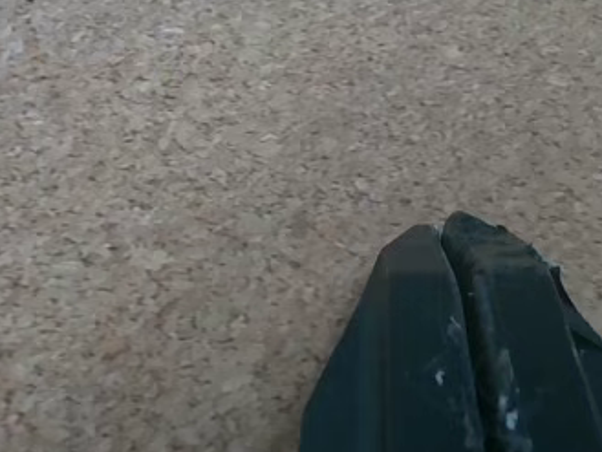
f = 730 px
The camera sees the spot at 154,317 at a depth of 102 mm.
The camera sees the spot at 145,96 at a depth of 121 mm.
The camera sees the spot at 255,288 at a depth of 103 mm.
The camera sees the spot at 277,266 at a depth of 105 mm.
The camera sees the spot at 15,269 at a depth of 106 mm.
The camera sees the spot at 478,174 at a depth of 111 mm.
